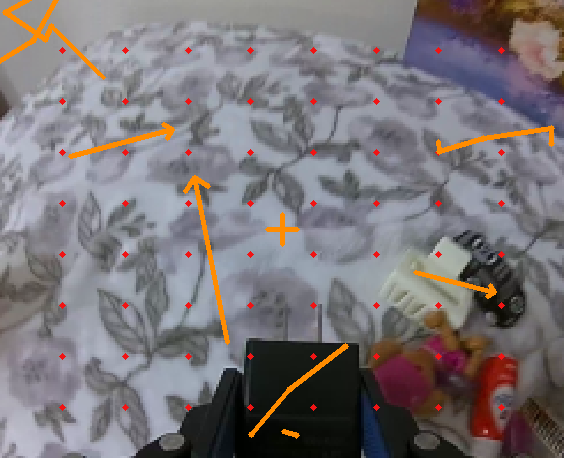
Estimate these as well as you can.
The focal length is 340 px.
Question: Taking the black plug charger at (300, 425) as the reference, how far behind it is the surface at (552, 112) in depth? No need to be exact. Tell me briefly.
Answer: Roughly 9 in.

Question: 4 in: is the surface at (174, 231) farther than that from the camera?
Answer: yep

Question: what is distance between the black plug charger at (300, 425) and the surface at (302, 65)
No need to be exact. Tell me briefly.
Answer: Just about 14 in.

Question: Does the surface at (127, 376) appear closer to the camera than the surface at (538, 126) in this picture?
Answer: yep

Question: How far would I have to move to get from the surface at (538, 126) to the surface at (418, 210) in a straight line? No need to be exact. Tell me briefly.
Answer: Estimated: 10 in.

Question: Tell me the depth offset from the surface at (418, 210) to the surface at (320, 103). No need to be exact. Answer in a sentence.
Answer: Depth difference is 3 in.

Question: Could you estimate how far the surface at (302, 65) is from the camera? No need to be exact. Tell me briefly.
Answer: Estimated at 14 in.

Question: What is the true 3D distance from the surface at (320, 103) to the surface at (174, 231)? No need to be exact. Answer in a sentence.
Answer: It's about 7 in.

